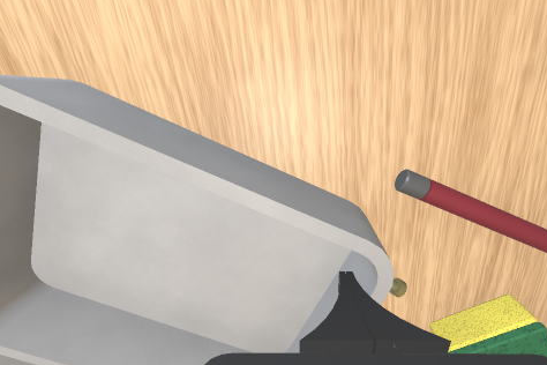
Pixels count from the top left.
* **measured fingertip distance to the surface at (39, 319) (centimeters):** 19
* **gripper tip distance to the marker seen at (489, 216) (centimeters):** 9
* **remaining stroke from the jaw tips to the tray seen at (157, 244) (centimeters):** 3
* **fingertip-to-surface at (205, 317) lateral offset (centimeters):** left by 9
